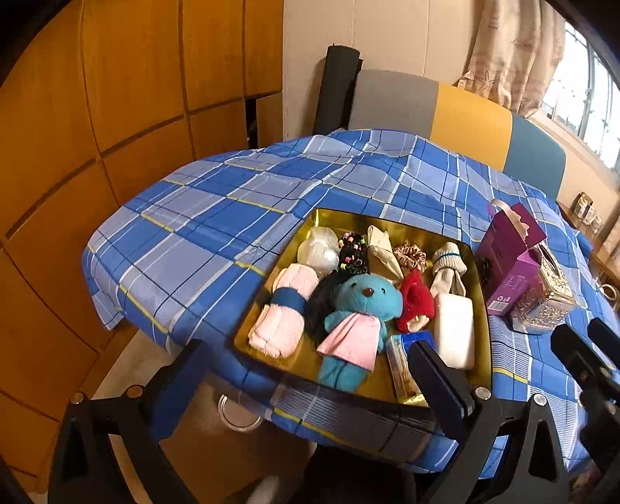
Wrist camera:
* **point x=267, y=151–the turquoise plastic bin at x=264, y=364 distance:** No turquoise plastic bin in view
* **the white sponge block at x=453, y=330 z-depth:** 10 inches
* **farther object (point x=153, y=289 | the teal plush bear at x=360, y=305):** Point x=153, y=289
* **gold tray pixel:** x=266, y=286
